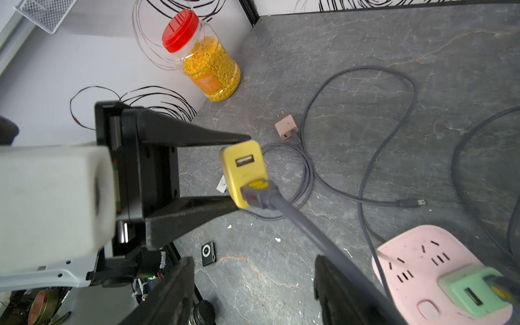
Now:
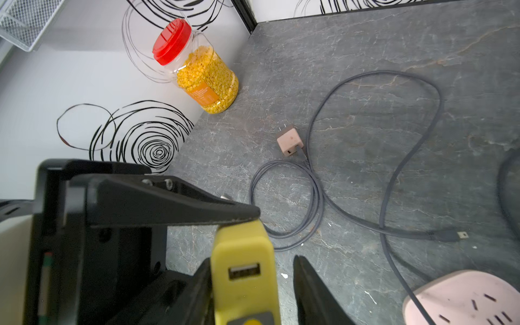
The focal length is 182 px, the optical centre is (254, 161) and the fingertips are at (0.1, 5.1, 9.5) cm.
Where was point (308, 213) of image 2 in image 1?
[300, 187]
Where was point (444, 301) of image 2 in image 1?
[401, 248]
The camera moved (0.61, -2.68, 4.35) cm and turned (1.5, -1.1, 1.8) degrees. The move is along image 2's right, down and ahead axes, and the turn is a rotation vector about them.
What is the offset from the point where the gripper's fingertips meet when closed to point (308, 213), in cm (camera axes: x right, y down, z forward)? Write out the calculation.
Match in image 1: (300, 187)
Lens distortion: small, but non-square pixels can throw off triangulation
Depth by eye ≈ 29.8 cm
Right of the camera ≈ 8.8 cm
Down from the camera ≈ 7.8 cm
Offset = (right, down, depth) − fingertips = (8.8, 7.8, 29.8) − (0.1, 5.1, 9.5) = (8.7, 2.7, 20.3) cm
If I closed now, would that point be between the fingertips? no
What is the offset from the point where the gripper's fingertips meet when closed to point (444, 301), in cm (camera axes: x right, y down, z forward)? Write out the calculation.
Match in image 1: (401, 248)
Lens distortion: small
Corrected for the turn = (401, 248) rotated by (-1.5, 1.1, -1.8) degrees = (412, 251)
Parallax in y = 251 − 301 = -50 px
Pixels from centre = 251 − 161 = 90 px
Depth = (focal length × move down − pixels from centre × move ahead) / parallax = (182 × (-2.68) − 90 × 4.35) / (-50) = (-487.76 − 391.5) / (-50) = -879.26 / (-50) = 17.6 cm
Right of the camera ≈ 18.4 cm
Down from the camera ≈ 12.6 cm
Offset = (right, down, depth) − fingertips = (18.4, 12.6, 17.6) − (0.1, 5.1, 9.5) = (18.3, 7.5, 8.1) cm
If I closed now, would that point be between the fingertips? no
